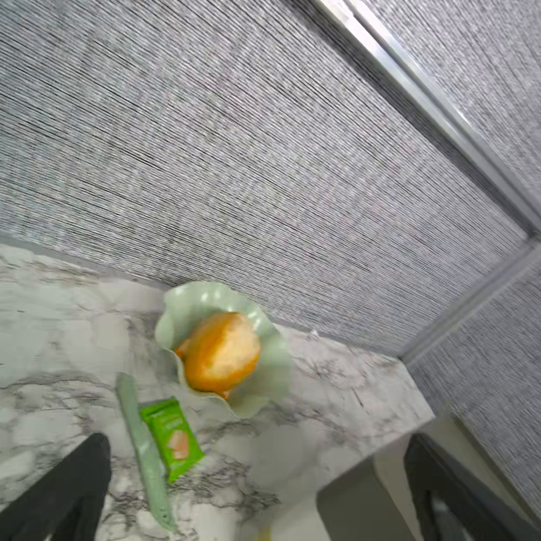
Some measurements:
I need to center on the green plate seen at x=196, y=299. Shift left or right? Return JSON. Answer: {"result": "left"}
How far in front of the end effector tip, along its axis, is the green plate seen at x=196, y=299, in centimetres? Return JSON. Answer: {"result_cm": 36.3}
